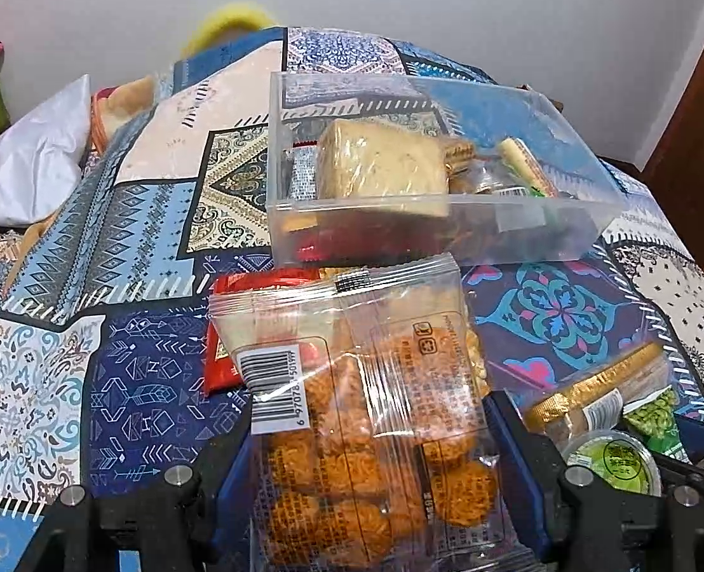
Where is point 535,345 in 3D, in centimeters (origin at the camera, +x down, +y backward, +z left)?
(3.7, -22.4, -11.4)

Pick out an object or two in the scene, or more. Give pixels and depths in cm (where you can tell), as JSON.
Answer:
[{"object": "patterned bedspread", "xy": [63, 372], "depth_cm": 19.7}, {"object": "red snack bag", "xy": [223, 362]}, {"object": "white pillow", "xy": [25, 168]}, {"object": "clear plastic bin", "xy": [419, 232]}]

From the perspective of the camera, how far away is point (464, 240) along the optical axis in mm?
246

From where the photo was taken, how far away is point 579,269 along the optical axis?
0.922 ft

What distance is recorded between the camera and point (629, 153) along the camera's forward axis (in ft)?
5.645

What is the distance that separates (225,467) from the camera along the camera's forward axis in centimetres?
7.8

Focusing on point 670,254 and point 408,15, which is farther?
point 408,15

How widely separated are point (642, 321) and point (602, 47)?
171.0cm

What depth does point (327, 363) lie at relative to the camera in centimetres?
11.0

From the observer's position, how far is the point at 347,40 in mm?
499

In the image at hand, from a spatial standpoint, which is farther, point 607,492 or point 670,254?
point 670,254

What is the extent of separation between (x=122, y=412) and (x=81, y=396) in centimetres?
3.5

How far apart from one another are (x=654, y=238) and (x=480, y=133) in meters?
0.227

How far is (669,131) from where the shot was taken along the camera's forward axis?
145.8 cm

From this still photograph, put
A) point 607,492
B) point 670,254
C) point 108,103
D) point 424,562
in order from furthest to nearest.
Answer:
point 108,103 > point 670,254 > point 424,562 > point 607,492

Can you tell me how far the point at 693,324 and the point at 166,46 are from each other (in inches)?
59.87

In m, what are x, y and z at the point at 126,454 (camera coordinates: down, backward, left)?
(0.085, -0.164, 0.118)

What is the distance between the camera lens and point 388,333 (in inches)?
4.59
